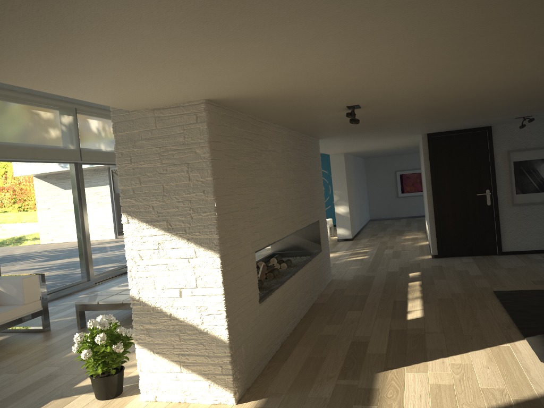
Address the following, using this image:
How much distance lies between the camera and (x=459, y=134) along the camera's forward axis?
7.21 metres

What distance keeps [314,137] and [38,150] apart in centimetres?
406

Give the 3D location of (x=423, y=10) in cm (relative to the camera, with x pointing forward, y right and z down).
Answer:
(173, 55, -69)

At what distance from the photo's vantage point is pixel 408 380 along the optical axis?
3127 millimetres

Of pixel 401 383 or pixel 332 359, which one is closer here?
pixel 401 383

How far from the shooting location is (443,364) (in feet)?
10.9

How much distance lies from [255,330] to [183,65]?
2069 mm

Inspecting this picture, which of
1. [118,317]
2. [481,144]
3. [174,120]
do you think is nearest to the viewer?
[174,120]

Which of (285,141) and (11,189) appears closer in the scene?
(285,141)

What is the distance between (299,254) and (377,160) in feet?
30.1

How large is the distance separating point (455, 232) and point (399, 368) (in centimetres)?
448

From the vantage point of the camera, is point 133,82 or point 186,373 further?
point 186,373

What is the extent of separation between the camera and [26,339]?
5.03 metres

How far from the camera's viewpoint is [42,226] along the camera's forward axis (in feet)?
22.8

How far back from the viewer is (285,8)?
1.57m

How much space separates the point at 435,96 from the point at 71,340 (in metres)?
4.17

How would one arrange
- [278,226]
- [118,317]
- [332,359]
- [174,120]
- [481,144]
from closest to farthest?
[174,120] < [332,359] < [278,226] < [118,317] < [481,144]

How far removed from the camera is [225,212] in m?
3.11

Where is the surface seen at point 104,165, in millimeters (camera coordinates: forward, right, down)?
(8638, -3073, -595)

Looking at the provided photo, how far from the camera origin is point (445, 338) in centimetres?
384

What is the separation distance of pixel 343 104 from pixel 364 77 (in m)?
0.93

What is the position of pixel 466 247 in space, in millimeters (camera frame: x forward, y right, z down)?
(7265, 3003, 761)

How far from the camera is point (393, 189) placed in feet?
47.6
